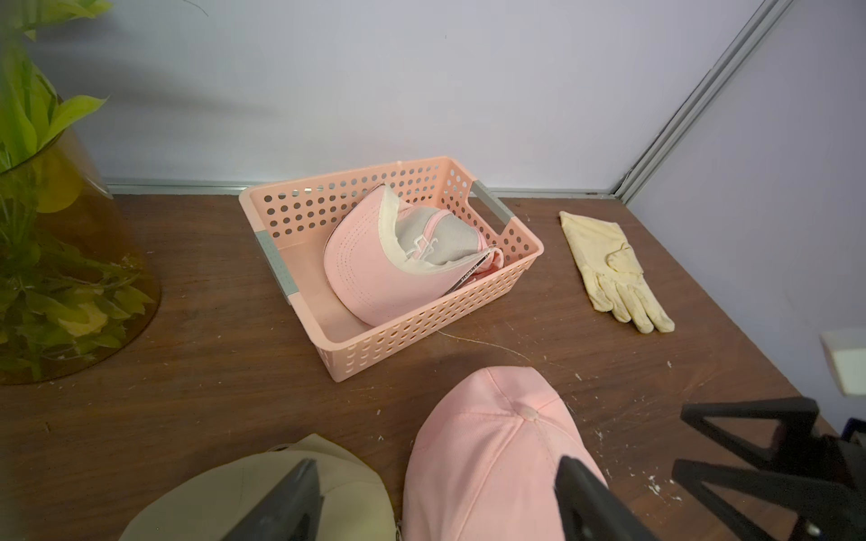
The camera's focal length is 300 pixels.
Please find the distance between the cap located at column 497, row 434 and the gripper's fingertips. -> ~4.9 in
how far do the fingers have to go forward to get to the basket located at column 296, row 211 -> ~12.2 in
Is the gripper currently to the right of the basket located at column 296, row 211, so that it must move left? Write 1 for yes and 0 for no. -> 1
wrist cam: the basket located at column 296, row 211 above or below the jaws' center line, how far -> up 0.2 in
